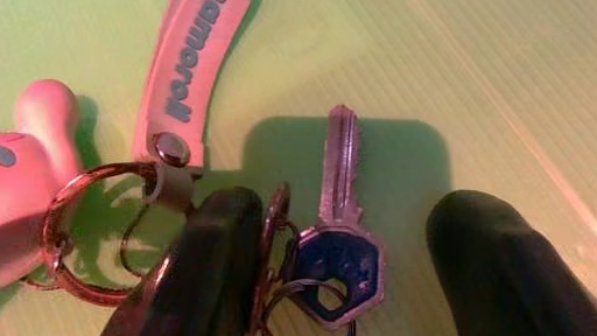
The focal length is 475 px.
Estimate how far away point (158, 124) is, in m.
0.109
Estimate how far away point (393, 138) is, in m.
0.119
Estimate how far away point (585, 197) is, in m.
0.111
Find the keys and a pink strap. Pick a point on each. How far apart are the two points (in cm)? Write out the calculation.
Keys: pixel (338, 240), depth ≈ 10.2 cm
Pink strap: pixel (191, 42), depth ≈ 11.9 cm
Gap across the image ≈ 6.0 cm
Depth gap = 11.9 - 10.2 = 1.7 cm
Distance = sqrt(gap across the image^2 + depth gap^2) = sqrt(6.0^2 + 1.7^2) = 6.2 cm
